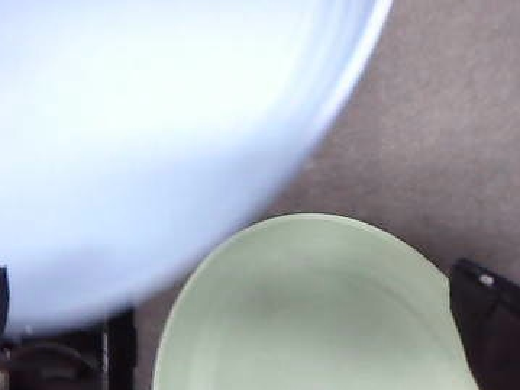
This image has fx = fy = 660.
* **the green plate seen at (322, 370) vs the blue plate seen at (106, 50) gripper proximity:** The blue plate
